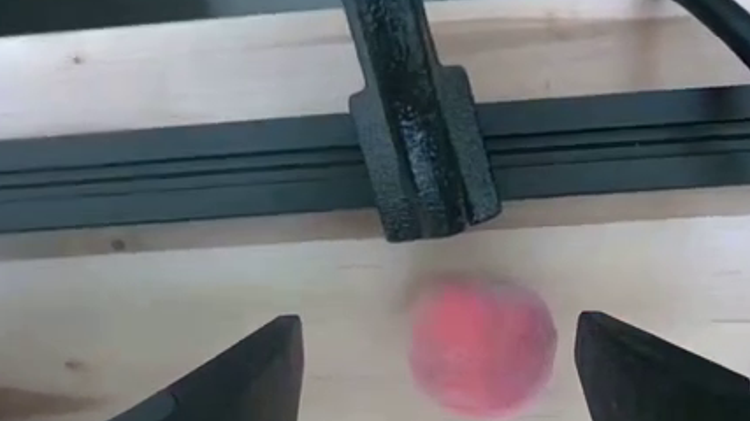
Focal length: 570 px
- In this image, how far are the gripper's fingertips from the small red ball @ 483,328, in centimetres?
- 2.6 cm
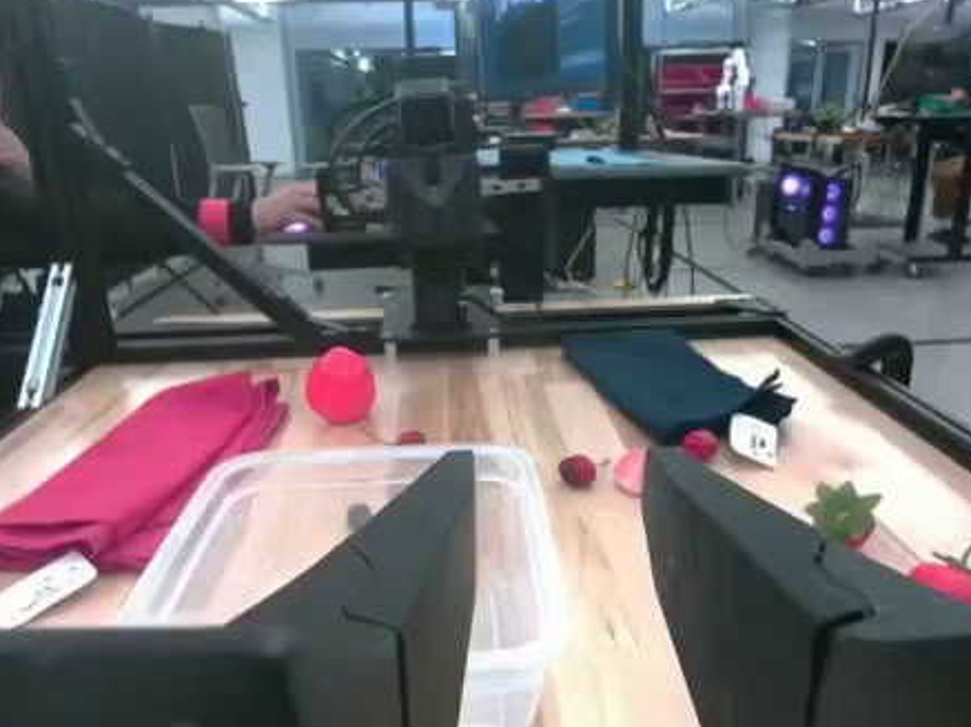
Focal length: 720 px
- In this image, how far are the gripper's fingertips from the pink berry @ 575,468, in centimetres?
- 38.6 cm
